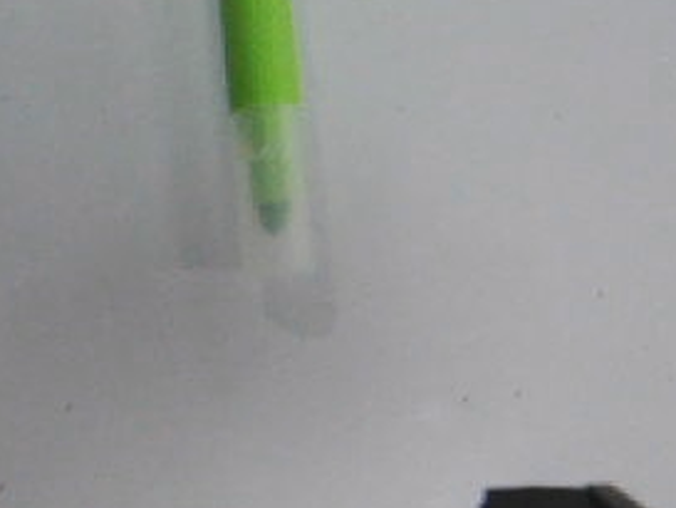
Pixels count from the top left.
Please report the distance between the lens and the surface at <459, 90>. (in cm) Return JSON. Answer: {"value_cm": 27.9}
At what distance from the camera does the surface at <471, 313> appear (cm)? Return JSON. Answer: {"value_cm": 27.4}
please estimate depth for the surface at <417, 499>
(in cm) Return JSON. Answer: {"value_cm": 26.8}
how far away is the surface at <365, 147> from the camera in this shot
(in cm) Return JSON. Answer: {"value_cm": 27.5}
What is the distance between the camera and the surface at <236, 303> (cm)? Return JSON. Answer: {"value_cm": 26.8}
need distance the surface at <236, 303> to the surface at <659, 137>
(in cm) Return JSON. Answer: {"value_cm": 10.2}
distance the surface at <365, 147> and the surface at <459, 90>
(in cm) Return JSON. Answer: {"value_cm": 2.5}
